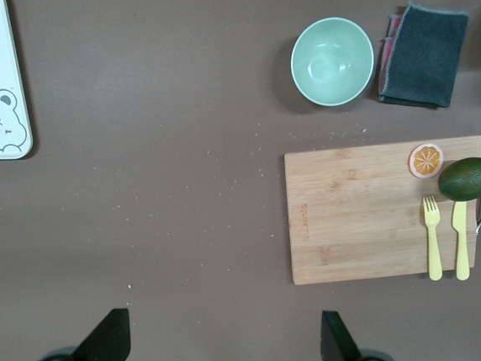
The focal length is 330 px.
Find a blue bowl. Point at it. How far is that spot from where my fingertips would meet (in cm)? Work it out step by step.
Where the fingertips would meet: at (228, 318), depth ≈ 16.4 cm
Blue bowl: at (333, 51), depth ≈ 49.2 cm
Ahead = object depth - fingertip depth = 49.2 - 16.4 = 32.8 cm
Right of the fingertips ≈ 13.7 cm
Down from the fingertips ≈ -28.5 cm
Straight-line distance = √(ahead² + right² + down²) = √(32.8² + 13.7² + (-28.5)²) = 45.6 cm
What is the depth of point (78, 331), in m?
0.63
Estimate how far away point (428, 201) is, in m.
0.55
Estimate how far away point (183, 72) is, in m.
0.52
